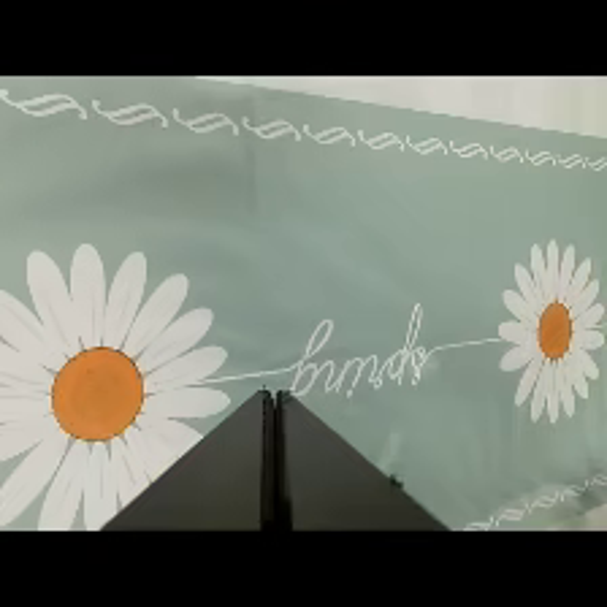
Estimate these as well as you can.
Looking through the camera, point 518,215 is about forty-one centimetres away.
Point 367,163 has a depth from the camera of thirty-four centimetres.
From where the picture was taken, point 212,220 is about twenty-nine centimetres away.
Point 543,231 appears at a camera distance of forty-three centimetres.
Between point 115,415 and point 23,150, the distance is eleven centimetres.
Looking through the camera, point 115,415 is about twenty-seven centimetres away.
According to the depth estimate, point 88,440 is twenty-six centimetres from the camera.
